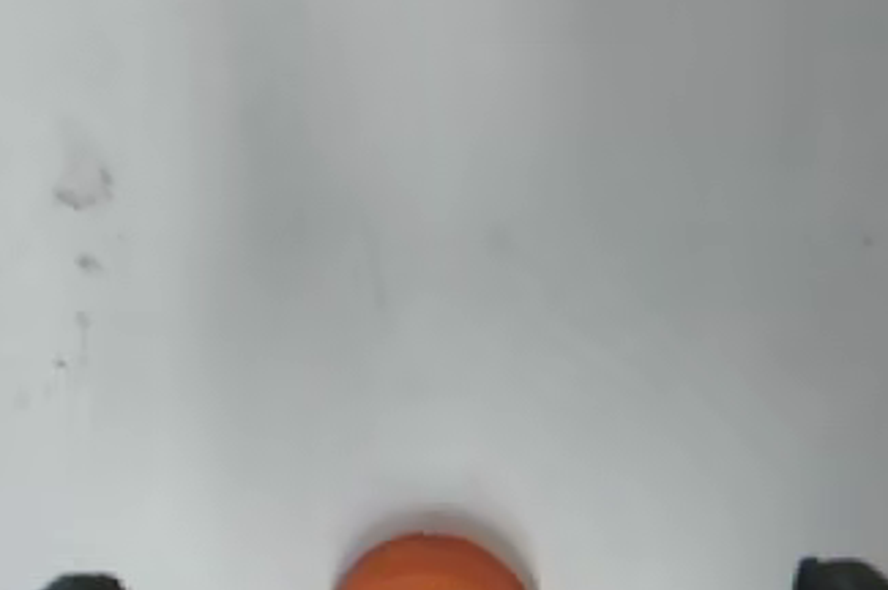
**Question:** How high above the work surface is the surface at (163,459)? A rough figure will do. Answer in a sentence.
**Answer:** It's 0.00 metres up.

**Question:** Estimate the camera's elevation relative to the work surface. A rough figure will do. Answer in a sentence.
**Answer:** The camera is at 0.17 metres.

